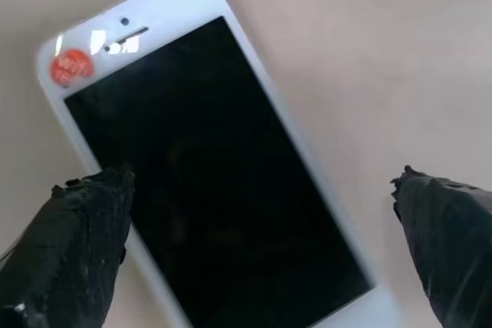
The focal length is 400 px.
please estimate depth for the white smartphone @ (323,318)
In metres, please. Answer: approx. 0.108m
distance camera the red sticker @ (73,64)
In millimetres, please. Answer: approx. 112mm
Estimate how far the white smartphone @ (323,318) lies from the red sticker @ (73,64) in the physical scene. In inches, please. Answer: approx. 3.9in
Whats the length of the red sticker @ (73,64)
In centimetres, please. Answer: approx. 1.2cm
